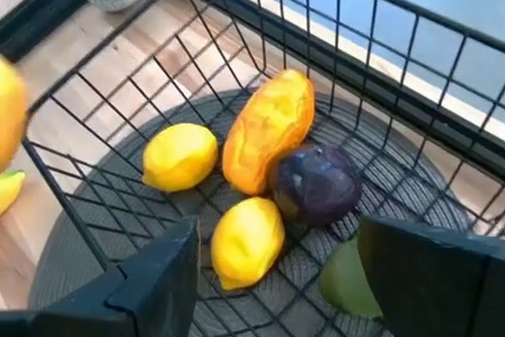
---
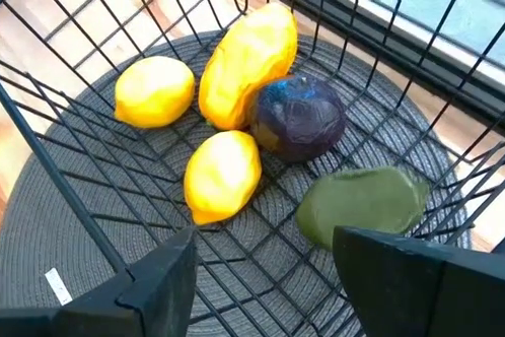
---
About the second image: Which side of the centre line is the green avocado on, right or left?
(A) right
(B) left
(A) right

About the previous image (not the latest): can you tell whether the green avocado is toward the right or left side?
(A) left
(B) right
(B) right

